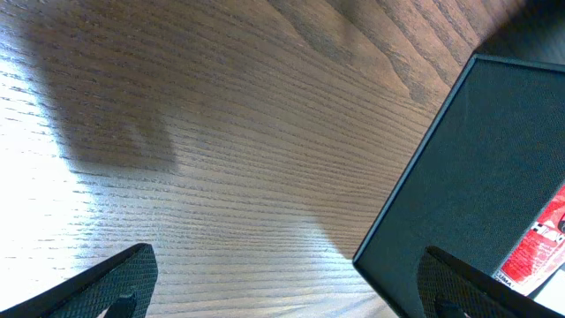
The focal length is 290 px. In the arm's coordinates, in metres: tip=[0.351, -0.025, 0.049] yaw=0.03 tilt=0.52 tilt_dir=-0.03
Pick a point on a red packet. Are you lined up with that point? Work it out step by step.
Red packet: pixel (536, 259)
Going straight down, the gripper lands at: (220, 175)
Gap right in the picture ~ 0.153 m
Gap up in the picture ~ -0.052 m
Picture right, in the arm's axes = (cos(yaw), sin(yaw)) = (cos(0.03), sin(0.03)) = (1.000, 0.030)
Picture up, in the arm's axes = (-sin(yaw), cos(yaw)) = (-0.030, 1.000)
Move = gap right * picture right + gap up * picture up = 0.153 * (1.000, 0.030) + (-0.052) * (-0.030, 1.000) = (0.155, -0.047) m
Goal = tip + move = (0.351, -0.025) + (0.155, -0.047) = (0.506, -0.072) m
Distance to move = sqrt(0.155**2 + (-0.047)**2) = 0.162 m
Lined up (within 0.02 m)? 0.162 >= 0.02, so no
